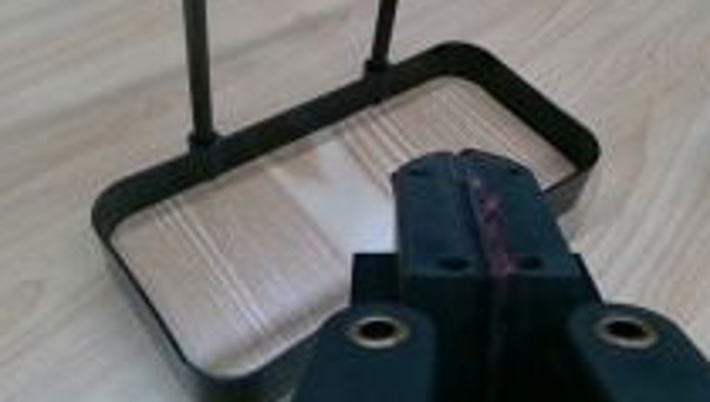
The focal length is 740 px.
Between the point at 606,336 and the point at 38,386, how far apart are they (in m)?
0.236

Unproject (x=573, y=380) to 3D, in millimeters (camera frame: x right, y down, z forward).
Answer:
(21, 17, 71)

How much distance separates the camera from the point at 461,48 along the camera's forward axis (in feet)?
1.188

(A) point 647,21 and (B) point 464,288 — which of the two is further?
(A) point 647,21

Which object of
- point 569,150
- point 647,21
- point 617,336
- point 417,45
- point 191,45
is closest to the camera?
point 617,336

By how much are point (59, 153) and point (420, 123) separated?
0.164 metres

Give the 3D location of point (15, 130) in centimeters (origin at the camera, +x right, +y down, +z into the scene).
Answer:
(-15.2, -3.2, 33.5)

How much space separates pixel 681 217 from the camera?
13.13 inches

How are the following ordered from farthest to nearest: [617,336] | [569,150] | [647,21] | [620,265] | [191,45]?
[647,21] → [569,150] → [620,265] → [191,45] → [617,336]

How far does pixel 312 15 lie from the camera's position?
41.1 cm

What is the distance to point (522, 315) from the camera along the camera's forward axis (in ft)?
0.269

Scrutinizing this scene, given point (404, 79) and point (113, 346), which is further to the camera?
point (404, 79)

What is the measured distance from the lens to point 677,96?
393mm

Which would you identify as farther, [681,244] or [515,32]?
[515,32]

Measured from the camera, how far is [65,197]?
1.027 ft

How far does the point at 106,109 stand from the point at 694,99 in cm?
30.6

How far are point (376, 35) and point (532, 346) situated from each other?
259mm

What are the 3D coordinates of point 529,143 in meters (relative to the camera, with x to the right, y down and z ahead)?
(0.083, -0.027, 0.345)

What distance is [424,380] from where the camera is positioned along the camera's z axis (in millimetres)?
65

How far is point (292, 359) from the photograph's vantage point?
24.7 cm

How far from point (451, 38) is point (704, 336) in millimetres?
205

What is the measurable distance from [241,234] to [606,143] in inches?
7.41

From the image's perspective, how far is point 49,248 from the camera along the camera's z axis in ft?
0.971
